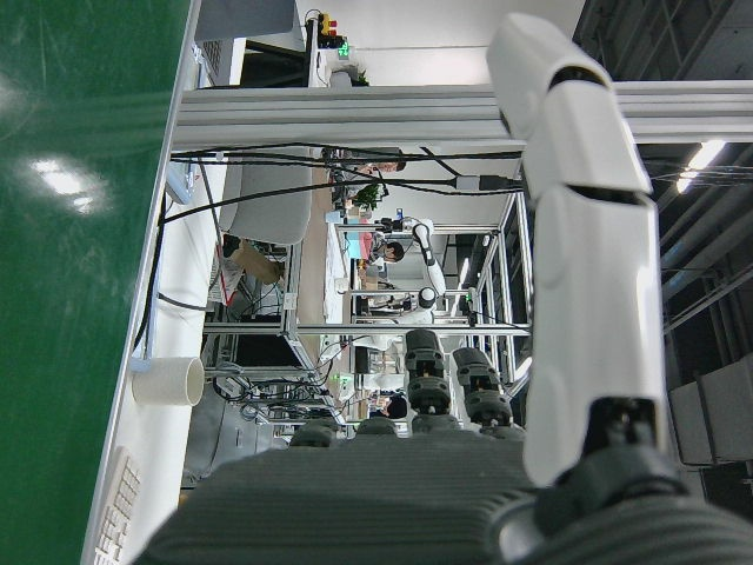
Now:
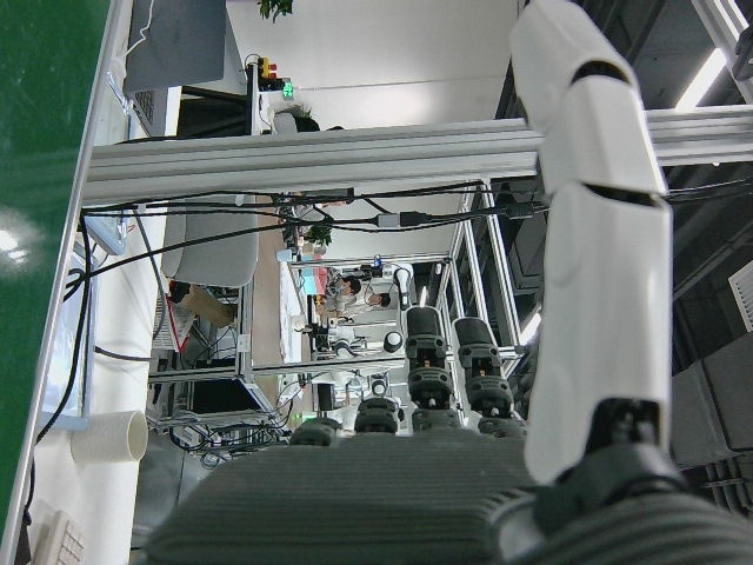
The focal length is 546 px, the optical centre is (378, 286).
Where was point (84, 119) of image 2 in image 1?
[178, 59]
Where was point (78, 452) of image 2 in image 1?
[139, 392]
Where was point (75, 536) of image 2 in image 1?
[134, 471]
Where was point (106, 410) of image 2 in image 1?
[164, 354]
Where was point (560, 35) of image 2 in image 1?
moved
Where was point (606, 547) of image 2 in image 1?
on the gripper
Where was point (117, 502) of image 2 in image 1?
[170, 443]
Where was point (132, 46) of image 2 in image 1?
out of view
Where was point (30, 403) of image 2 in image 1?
[125, 338]
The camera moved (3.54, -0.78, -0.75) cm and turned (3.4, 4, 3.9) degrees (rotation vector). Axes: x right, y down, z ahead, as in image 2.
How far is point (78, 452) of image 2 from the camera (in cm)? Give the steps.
In image 1: (139, 392)
Lens distortion: small
With the camera's turn undone = (139, 392) rotated by (-3.4, -4, -3.9) degrees = (98, 449)
Disparity in x = 98 - 78 = 20 px
Pixels from centre = 98 - 378 = -280 px
Depth = (focal length * move right - pixels from centre * move ahead) / disparity = (546 * 3.54 - (-280) * (-0.75)) / 20 = (1932.84 - 210) / 20 = 1722.84 / 20 = 86.1 cm
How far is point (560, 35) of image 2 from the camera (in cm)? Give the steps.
In image 1: it moved, so can't triangulate
Depth ~ 12.3 cm
